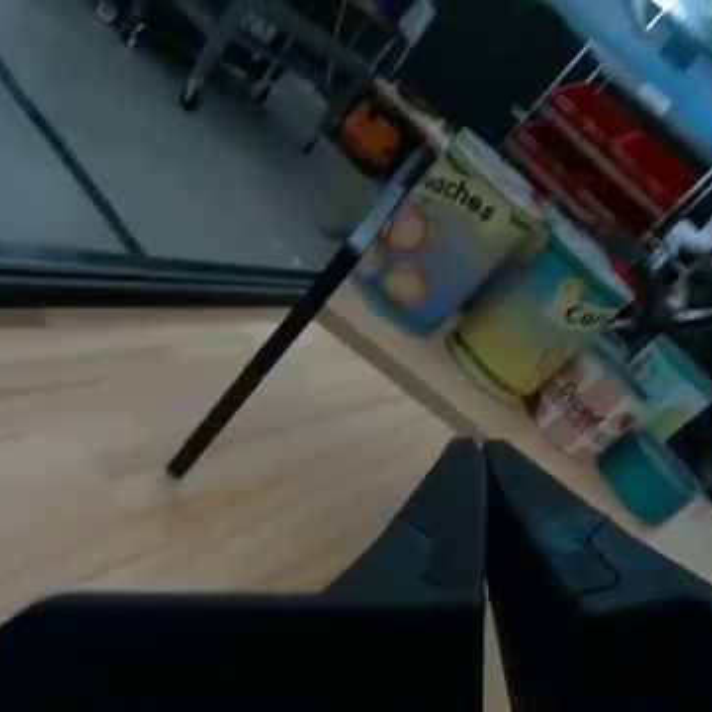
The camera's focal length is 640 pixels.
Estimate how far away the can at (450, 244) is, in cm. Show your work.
Actual size: about 6.4 cm
Edges: (404, 201), (487, 278)
Apparent size = sqrt((487 - 404)^2 + (278 - 201)^2) = 113 px
Distance from the camera = focal length * actual size / apparent size = 640 * 6.4 / 113 = 36.2 cm
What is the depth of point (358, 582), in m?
0.061
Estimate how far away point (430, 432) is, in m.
0.648
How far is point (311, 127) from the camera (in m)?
4.824
